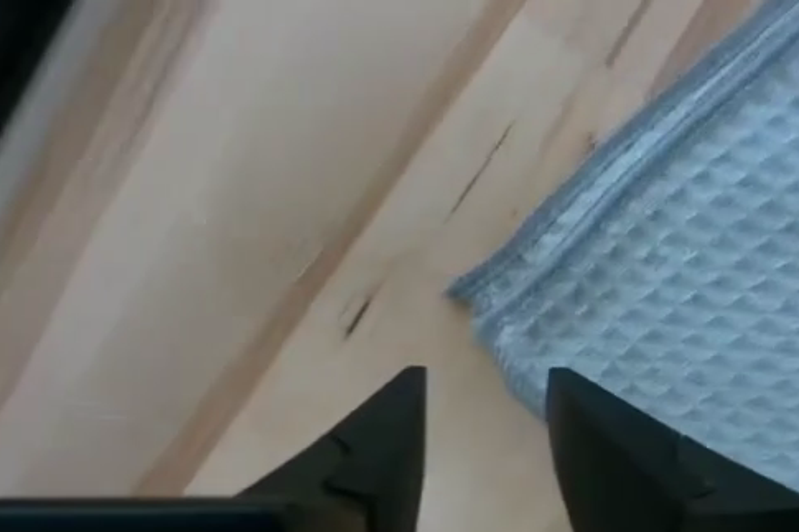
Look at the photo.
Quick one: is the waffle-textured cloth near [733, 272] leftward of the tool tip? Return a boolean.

False

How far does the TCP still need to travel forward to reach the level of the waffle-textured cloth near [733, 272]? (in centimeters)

Depth-wise, along the approach, the waffle-textured cloth near [733, 272] lies in front of the fingers by 2.4cm.

